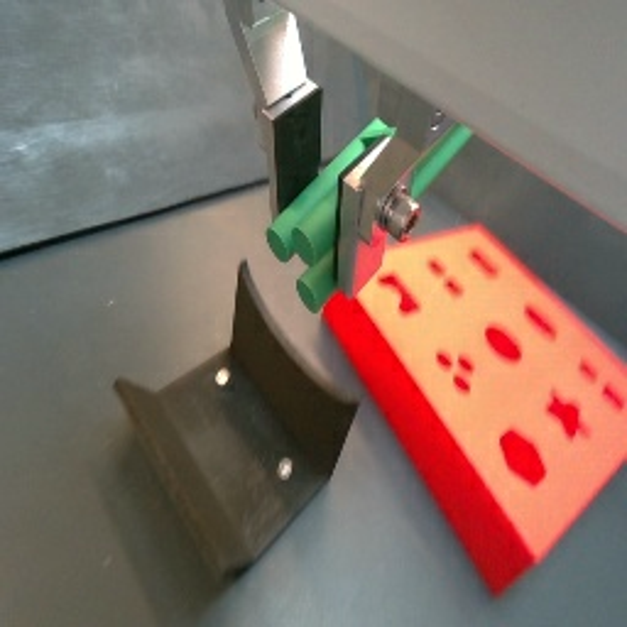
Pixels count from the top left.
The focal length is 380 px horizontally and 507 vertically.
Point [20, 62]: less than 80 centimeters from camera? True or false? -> true
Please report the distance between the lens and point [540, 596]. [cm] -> approximately 27.4 centimeters
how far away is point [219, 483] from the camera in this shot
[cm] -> approximately 25.9 centimeters
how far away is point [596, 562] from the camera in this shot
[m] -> approximately 0.301 meters
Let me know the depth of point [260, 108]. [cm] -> approximately 12.7 centimeters
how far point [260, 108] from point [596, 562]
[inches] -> approximately 14.2 inches
